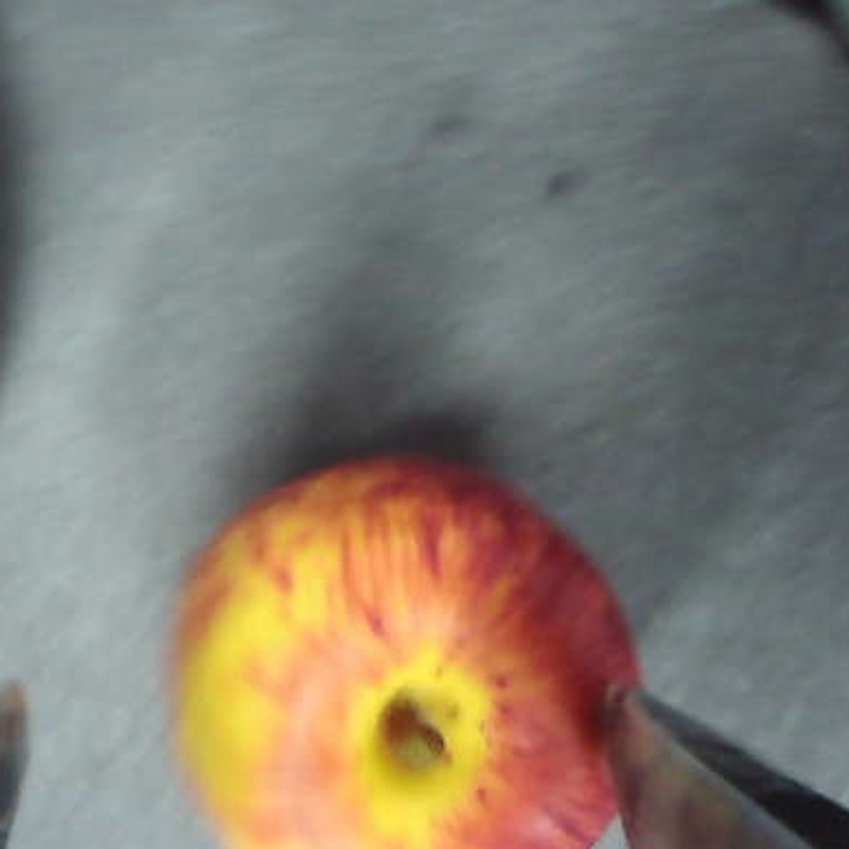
Operator: To grab the apple, do I steer left or right?
A) right
B) left
Robot: A
Operator: Estimate the vertical offset, in the end effector's frame, from the end-effector axis to the apple. (Unit: cm)
Robot: Up: 0.9 cm
